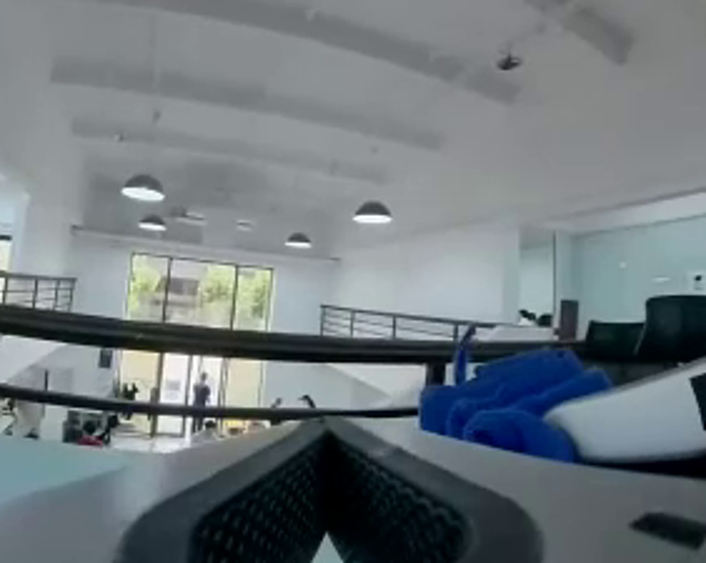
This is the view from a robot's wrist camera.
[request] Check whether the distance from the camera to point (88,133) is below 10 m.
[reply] Yes
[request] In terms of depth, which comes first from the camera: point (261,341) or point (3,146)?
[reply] point (261,341)
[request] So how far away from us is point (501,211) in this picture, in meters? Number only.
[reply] 4.81
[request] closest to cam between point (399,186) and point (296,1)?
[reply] point (296,1)
